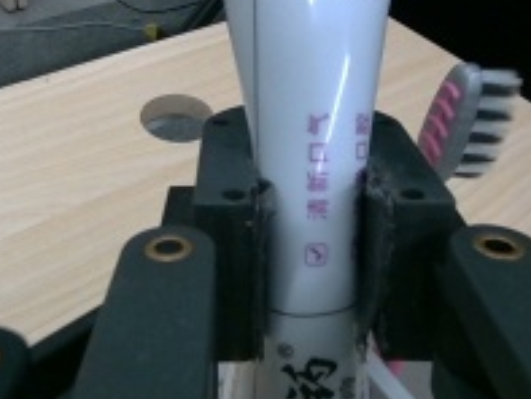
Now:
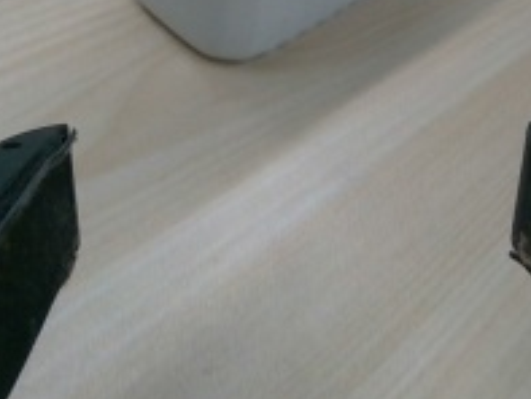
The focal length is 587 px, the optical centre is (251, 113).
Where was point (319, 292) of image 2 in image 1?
out of view
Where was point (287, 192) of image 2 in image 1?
out of view
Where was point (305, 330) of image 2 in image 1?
out of view
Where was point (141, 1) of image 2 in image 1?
out of view
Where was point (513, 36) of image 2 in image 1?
out of view
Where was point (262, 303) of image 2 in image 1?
out of view
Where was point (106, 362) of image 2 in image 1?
out of view
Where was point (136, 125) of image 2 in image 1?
out of view
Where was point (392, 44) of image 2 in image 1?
out of view
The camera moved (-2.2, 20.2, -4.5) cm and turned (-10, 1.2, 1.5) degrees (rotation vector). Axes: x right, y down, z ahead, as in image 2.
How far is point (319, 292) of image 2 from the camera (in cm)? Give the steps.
In image 1: out of view, so can't triangulate
Depth by eye: about 16.5 cm
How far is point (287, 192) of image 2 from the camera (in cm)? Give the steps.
In image 1: out of view, so can't triangulate
Depth by eye: about 18.6 cm
